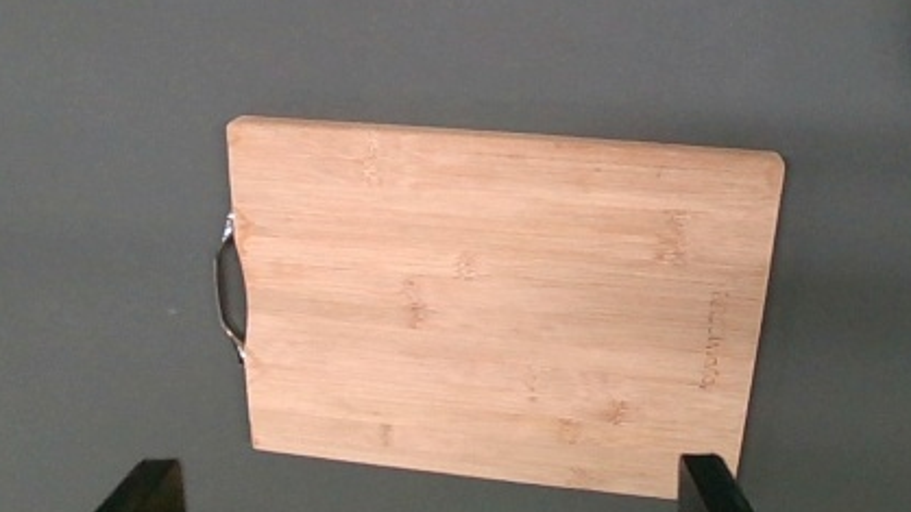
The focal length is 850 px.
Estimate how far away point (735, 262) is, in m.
0.496
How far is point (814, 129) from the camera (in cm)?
47.9
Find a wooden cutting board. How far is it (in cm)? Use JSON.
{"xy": [504, 301], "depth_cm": 52.6}
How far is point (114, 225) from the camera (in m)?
0.563
